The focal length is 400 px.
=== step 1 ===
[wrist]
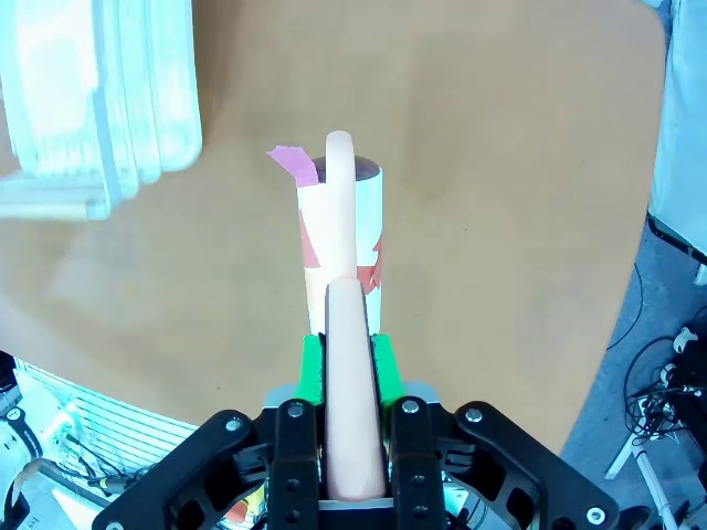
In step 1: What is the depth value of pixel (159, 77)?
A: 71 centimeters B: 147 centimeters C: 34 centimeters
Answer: C
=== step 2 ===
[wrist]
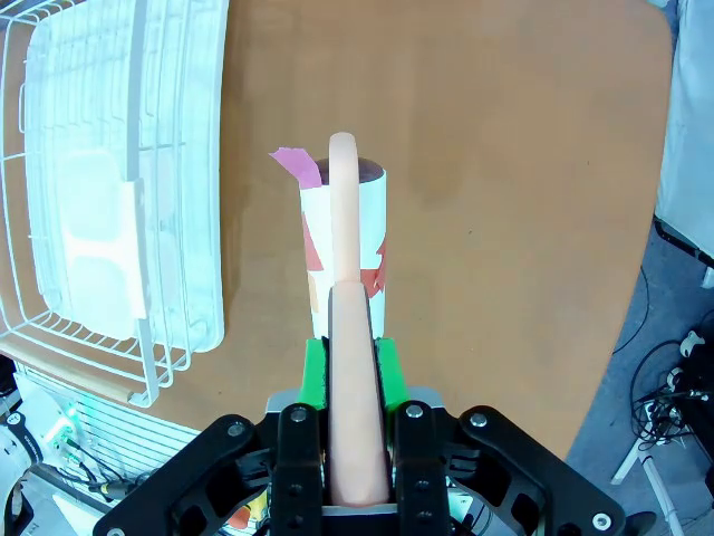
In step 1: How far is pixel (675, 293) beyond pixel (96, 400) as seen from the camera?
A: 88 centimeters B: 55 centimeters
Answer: B
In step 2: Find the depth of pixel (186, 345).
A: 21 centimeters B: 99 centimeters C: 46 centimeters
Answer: C
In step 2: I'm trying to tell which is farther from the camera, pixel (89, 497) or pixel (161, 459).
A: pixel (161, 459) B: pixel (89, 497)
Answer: B
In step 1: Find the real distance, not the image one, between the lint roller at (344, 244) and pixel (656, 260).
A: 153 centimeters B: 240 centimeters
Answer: A
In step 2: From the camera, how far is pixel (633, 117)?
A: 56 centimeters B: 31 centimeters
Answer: B
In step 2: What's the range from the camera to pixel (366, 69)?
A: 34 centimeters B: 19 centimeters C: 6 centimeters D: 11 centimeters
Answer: A
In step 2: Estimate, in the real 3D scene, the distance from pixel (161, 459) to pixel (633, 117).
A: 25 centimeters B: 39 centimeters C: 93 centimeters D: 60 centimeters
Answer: C
